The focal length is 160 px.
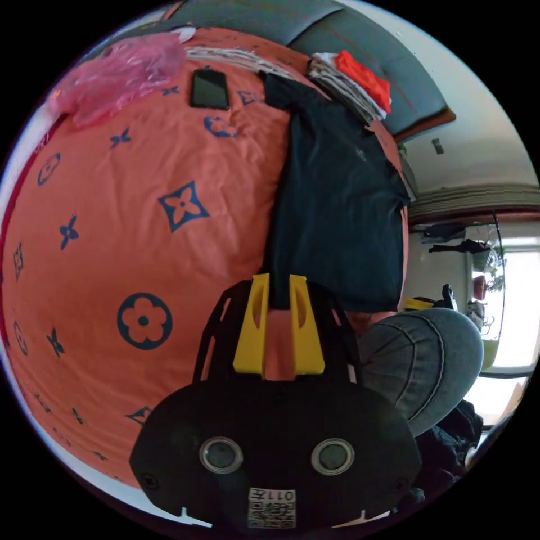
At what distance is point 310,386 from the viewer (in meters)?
0.049

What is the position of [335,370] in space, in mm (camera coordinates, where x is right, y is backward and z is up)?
(28, -60, -42)

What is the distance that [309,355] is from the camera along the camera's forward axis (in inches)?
2.63

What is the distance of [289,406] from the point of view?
0.142 ft

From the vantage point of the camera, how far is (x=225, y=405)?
1.70 inches

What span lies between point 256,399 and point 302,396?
0.016 metres

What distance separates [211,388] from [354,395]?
5.4 centimetres

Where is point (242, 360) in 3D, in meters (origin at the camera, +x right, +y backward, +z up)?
(-0.014, -0.065, -0.038)

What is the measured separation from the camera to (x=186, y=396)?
4.5 cm

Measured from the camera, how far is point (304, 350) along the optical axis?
0.069m

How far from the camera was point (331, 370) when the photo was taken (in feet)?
0.197

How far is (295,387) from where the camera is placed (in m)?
0.049

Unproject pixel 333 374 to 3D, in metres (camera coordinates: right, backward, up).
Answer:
(0.027, -0.058, -0.043)

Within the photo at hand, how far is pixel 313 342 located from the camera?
72mm
